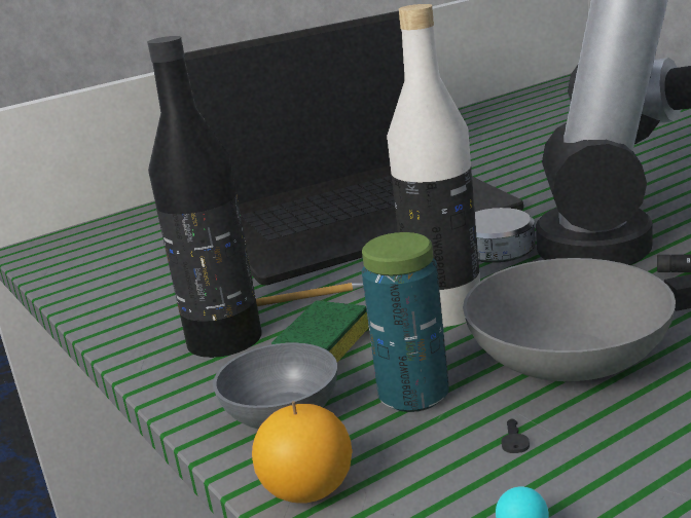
<question>What is the distance between the camera and the pen seen at 306,294 (millimeters)? No need to be exact.</question>
<answer>1027</answer>
<question>Quick one: depth of the spot at 300,470 (millimeters)? No need to be exact.</question>
<answer>672</answer>
<question>Can you tell me which is farther away, the can seen at 504,234 or the bottle seen at 199,216?</question>
<answer>can</answer>
<question>For this image, is the spot at 629,304 less than 1800 mm away from the camera?</question>
<answer>yes</answer>
